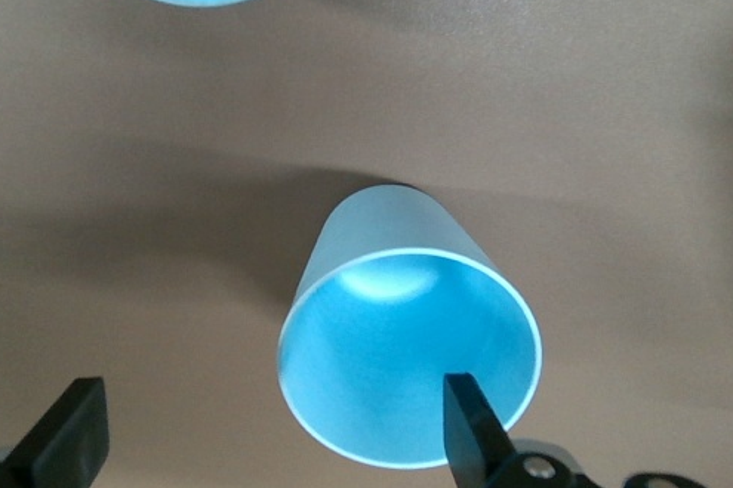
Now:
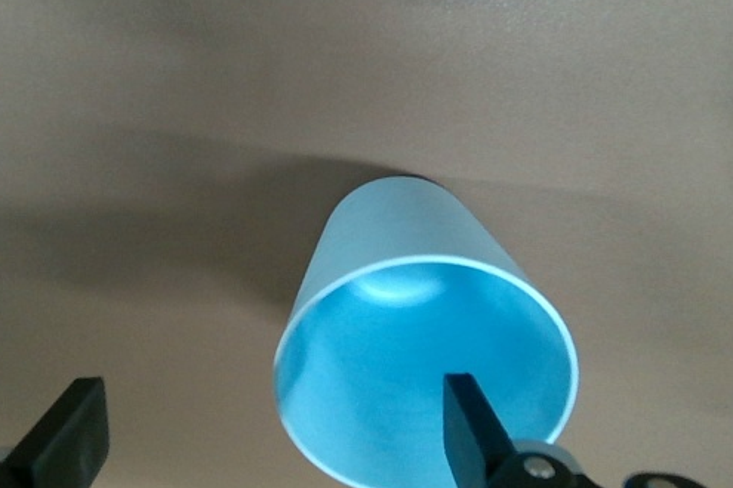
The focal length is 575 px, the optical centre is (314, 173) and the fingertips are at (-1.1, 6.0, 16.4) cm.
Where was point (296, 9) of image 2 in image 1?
[296, 36]
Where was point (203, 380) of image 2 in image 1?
[206, 372]
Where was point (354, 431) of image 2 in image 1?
[349, 408]
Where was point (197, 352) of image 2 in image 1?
[201, 345]
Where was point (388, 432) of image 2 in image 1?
[380, 410]
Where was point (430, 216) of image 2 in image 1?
[415, 218]
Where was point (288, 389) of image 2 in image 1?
[290, 371]
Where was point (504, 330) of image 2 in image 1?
[479, 319]
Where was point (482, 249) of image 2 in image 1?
[463, 247]
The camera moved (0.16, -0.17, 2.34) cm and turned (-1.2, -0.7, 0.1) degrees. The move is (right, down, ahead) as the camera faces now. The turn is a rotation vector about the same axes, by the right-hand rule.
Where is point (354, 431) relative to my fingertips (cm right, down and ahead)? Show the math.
In image 1: (349, 408)
Lens distortion: small
Without the rotation = (349, 408) rotated by (1.2, 0.7, -0.1) degrees = (356, 394)
Disparity in y = 394 - 431 = -37 px
Pixels from centre = 394 - 173 = 221 px
Depth = (focal length · move down - pixels from centre · move ahead) / disparity = (575 · (-0.17) - 221 · 2.34) / (-37) = (-97.75 - 517.14) / (-37) = -614.89 / (-37) = 16.6 cm
Right of the camera = (x - centre x) · depth / focal length = (354 - 314) · 16.6 / 575 = 1.2 cm
Down from the camera = (y - centre y) · depth / focal length = (431 - 173) · 16.6 / 575 = 7.4 cm
Offset = (right, down, depth) - fingertips = (1.2, 7.4, 16.6) - (-1.1, 6.0, 16.4) = (2.3, 1.4, 0.2) cm
Between the fingers? maybe
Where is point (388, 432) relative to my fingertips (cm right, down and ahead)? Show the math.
In image 1: (380, 410)
Lens distortion: small
Without the rotation = (380, 410) rotated by (1.2, 0.7, -0.1) degrees = (387, 396)
Disparity in y = 396 - 432 = -36 px
Pixels from centre = 396 - 173 = 223 px
Depth = (focal length · move down - pixels from centre · move ahead) / disparity = (575 · (-0.17) - 223 · 2.34) / (-36) = (-97.75 - 521.82) / (-36) = -619.57 / (-36) = 17.2 cm
Right of the camera = (x - centre x) · depth / focal length = (388 - 314) · 17.2 / 575 = 2.2 cm
Down from the camera = (y - centre y) · depth / focal length = (432 - 173) · 17.2 / 575 = 7.7 cm
Offset = (right, down, depth) - fingertips = (2.2, 7.7, 17.2) - (-1.1, 6.0, 16.4) = (3.3, 1.7, 0.8) cm
Between the fingers? no
